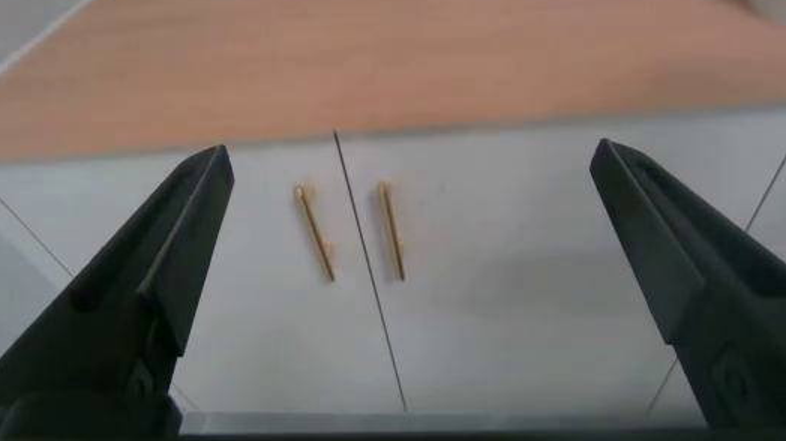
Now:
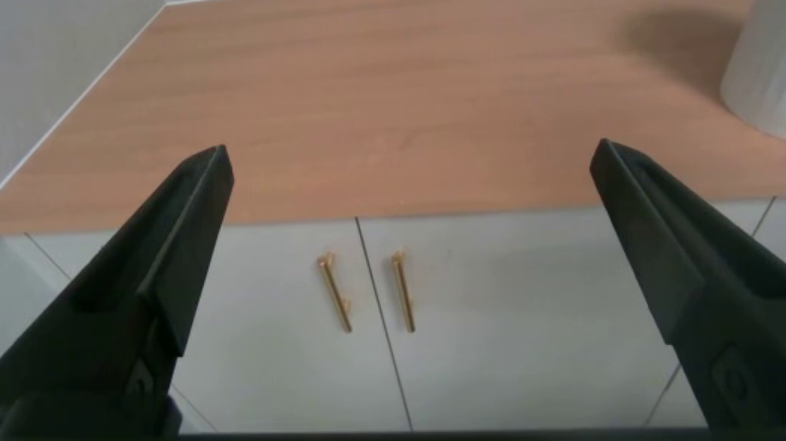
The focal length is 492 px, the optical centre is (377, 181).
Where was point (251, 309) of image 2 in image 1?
[225, 258]
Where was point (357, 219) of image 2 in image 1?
[336, 136]
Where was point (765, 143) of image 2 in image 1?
out of view
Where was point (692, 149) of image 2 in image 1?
[719, 51]
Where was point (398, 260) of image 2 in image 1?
[384, 189]
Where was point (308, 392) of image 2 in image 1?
[294, 361]
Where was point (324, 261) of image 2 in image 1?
[302, 193]
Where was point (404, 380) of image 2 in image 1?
[397, 346]
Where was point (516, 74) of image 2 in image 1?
out of view
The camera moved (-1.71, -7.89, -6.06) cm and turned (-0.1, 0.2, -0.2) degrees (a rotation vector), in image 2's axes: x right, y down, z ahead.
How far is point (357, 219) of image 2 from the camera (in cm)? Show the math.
In image 1: (336, 136)
Lens distortion: small
With the camera's turn undone = (336, 136) rotated by (0.1, -0.2, 0.2) degrees = (334, 135)
Shift in y = 135 - 219 = -84 px
Pixels from centre = 135 - 181 = -46 px
Depth = (focal length · move down - pixels from centre · move ahead) / shift = (492 · (-7.89) - (-46) · (-6.06)) / (-84) = (-3881.88 - 278.76) / (-84) = -4160.64 / (-84) = 49.5 cm
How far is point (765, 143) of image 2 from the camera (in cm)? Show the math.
In image 1: out of view, so can't triangulate
Estimated depth ≈ 46.5 cm
